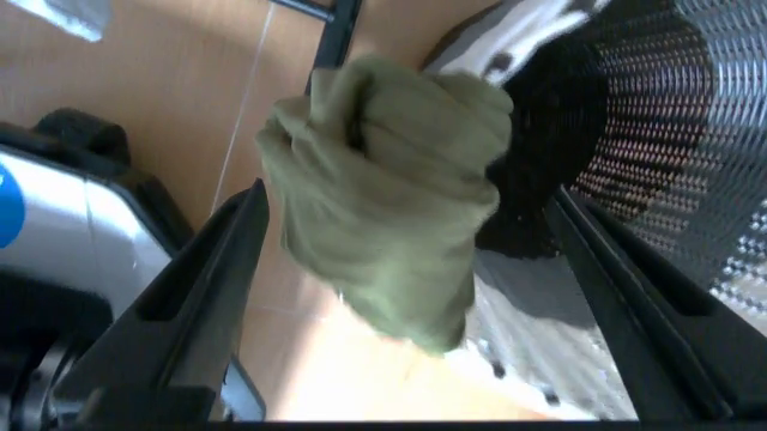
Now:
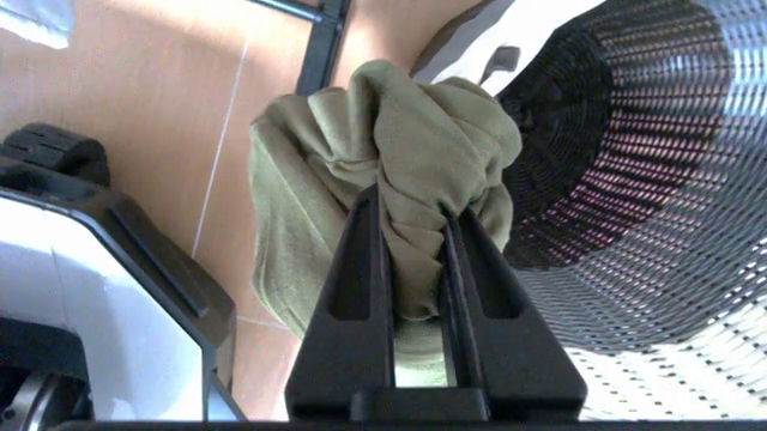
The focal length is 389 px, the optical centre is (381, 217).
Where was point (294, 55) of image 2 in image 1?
[306, 52]
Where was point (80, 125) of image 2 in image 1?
[105, 112]
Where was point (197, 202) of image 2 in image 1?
[210, 188]
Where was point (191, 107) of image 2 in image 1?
[208, 97]
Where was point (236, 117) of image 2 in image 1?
[250, 109]
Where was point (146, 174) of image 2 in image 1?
[164, 160]
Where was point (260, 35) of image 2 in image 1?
[275, 32]
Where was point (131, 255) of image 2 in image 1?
[158, 225]
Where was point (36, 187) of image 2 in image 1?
[74, 161]
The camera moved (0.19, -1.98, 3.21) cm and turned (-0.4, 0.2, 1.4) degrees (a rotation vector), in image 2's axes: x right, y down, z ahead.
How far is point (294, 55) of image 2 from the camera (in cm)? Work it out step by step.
In image 1: (306, 52)
Lens distortion: small
With the camera's turn undone = (306, 52) rotated by (0.4, -0.2, -1.4) degrees = (300, 51)
Parallax in x = 300 - 294 = 6 px, too small to triangulate
Depth ≈ 49.6 cm
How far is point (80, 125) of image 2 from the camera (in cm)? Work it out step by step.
In image 1: (105, 112)
Lens distortion: small
With the camera's turn undone = (105, 112) rotated by (0.4, -0.2, -1.4) degrees = (100, 116)
Parallax in x = 100 - 80 = 20 px
Pixels from centre = 100 - 381 = -281 px
Depth = (focal length × move right - pixels from centre × move ahead) / parallax = (389 × 0.19 - (-281) × 3.21) / 20 = (73.91 - (-902.01)) / 20 = 975.92 / 20 = 48.8 cm
